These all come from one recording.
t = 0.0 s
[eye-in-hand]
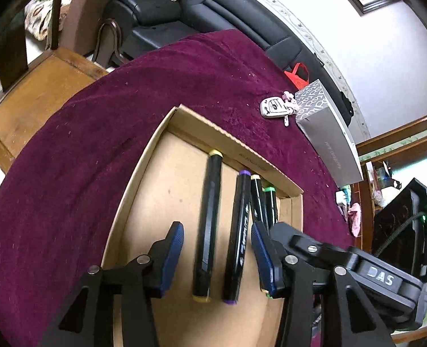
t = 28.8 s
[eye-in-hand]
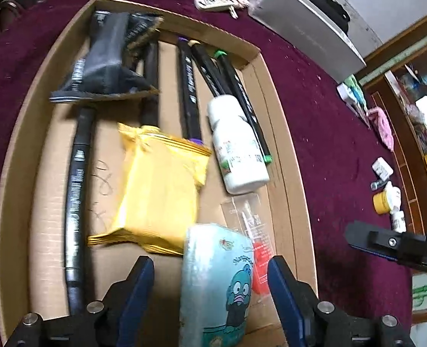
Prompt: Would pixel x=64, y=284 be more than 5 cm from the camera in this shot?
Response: Yes

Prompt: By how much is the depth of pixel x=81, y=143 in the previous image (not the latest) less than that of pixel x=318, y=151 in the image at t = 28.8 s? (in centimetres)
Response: 19.9 cm

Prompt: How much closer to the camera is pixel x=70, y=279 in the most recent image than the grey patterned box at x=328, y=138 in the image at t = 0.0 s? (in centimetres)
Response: 25.4 cm

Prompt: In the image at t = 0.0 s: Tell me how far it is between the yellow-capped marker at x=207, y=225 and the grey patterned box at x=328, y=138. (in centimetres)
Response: 37.7 cm

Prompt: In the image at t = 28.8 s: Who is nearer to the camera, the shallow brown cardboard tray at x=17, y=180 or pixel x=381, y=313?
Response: The shallow brown cardboard tray at x=17, y=180

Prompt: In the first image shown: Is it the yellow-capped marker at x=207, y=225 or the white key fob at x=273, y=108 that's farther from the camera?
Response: The white key fob

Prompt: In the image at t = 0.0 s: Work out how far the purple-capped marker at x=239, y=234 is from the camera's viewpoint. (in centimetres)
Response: 16.1 cm

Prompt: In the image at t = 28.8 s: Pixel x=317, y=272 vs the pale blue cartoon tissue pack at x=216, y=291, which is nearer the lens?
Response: The pale blue cartoon tissue pack at x=216, y=291

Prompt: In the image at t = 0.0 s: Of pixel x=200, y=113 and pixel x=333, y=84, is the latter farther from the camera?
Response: Yes

